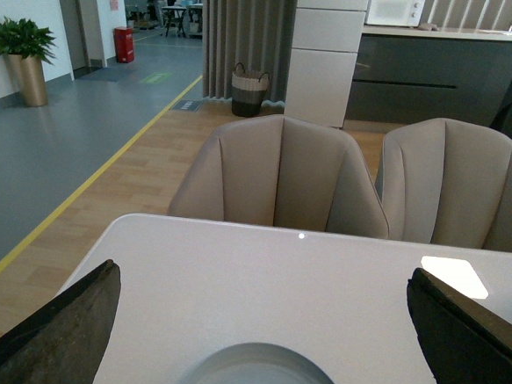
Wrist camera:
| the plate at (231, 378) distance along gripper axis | 0.193 m |
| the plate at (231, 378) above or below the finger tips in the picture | below |
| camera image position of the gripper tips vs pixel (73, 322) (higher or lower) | higher |
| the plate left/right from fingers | 0.008 m left |
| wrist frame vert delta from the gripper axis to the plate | 0.343 m down |
